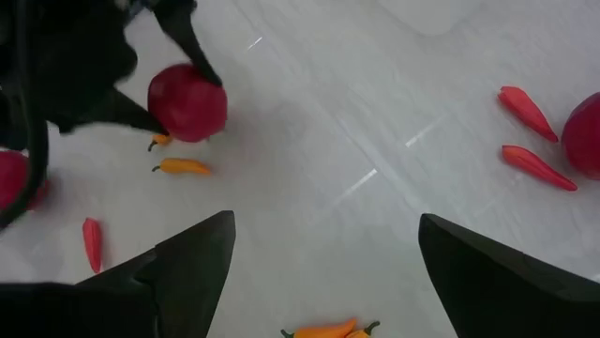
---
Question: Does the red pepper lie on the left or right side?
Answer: right

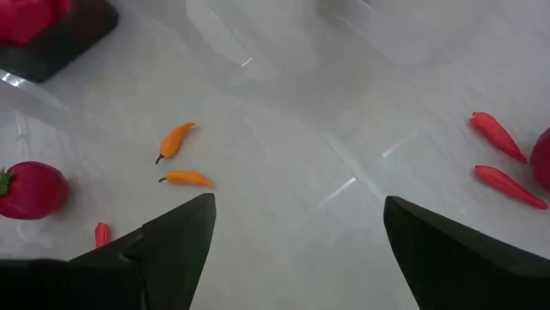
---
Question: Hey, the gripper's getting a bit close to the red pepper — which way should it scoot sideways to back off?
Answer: left

